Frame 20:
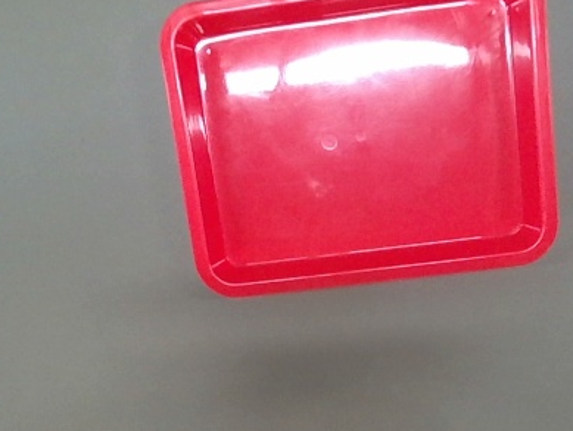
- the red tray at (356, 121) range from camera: 0.529 m.
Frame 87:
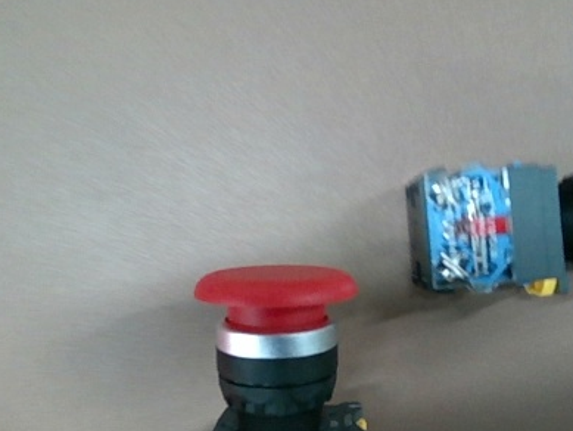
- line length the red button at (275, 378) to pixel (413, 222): 0.076 m.
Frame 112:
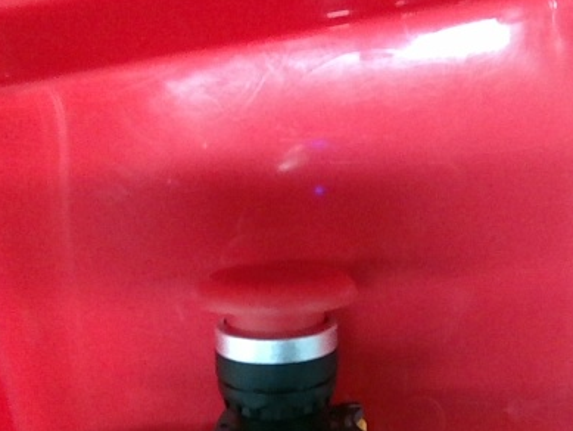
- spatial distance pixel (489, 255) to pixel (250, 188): 0.064 m.
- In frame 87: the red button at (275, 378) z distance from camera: 0.123 m.
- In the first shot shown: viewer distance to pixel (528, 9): 0.482 m.
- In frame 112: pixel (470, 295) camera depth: 0.146 m.
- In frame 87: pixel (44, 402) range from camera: 0.180 m.
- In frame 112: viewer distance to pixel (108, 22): 0.133 m.
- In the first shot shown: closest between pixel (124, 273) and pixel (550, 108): Pixel (550, 108).
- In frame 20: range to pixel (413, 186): 0.530 m.
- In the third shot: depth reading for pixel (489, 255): 0.144 m.
